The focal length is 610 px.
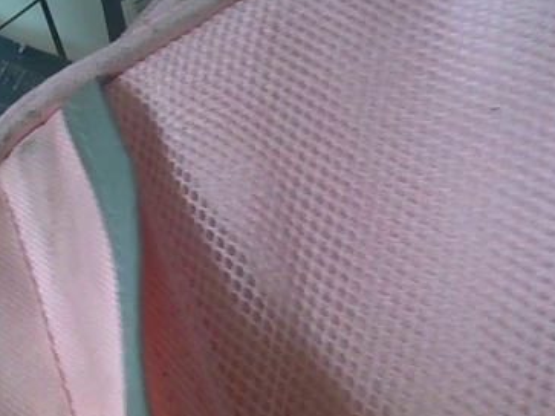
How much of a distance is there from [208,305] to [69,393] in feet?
0.101

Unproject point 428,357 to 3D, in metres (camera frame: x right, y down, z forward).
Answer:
(0.022, 0.022, 0.091)

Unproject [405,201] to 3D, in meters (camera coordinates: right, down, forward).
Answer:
(0.020, -0.001, 0.100)

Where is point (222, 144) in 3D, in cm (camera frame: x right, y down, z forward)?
(-1.0, -1.1, 11.0)

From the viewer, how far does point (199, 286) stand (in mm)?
102

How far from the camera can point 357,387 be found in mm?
92

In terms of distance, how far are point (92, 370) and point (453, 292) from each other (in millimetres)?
60

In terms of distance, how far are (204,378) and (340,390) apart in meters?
0.021

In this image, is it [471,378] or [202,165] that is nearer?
[471,378]

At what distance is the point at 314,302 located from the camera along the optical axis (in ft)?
0.320

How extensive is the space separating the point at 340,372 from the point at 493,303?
24mm

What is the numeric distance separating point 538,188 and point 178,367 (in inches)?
2.38

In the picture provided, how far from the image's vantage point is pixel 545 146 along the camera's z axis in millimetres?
97

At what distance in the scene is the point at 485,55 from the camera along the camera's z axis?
4.09 inches

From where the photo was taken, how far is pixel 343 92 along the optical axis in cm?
10.8

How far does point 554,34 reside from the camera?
0.102m

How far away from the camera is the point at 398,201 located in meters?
0.100

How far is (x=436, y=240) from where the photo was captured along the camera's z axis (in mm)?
97
